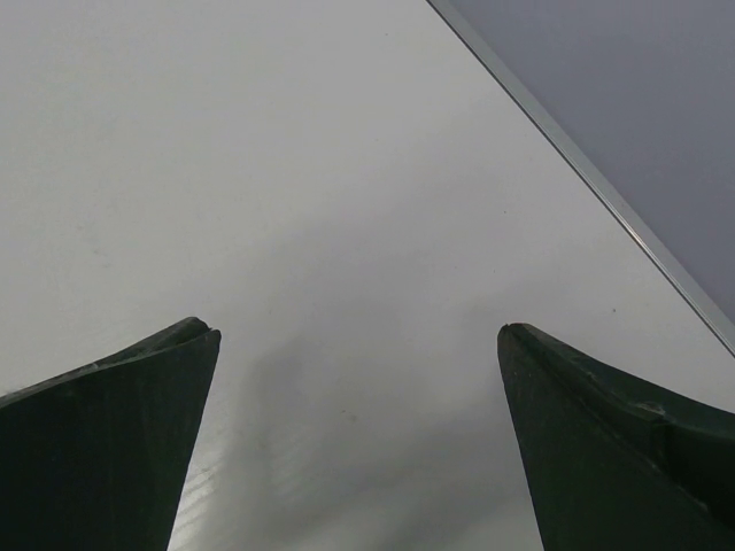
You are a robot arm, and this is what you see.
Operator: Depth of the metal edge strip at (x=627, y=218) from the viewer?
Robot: 9.5 in
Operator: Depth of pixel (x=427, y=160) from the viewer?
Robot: 9.6 in
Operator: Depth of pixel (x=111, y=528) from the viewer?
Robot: 3.5 in
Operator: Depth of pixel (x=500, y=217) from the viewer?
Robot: 9.2 in
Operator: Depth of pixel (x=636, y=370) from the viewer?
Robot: 8.2 in
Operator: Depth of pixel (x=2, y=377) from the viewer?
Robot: 7.4 in
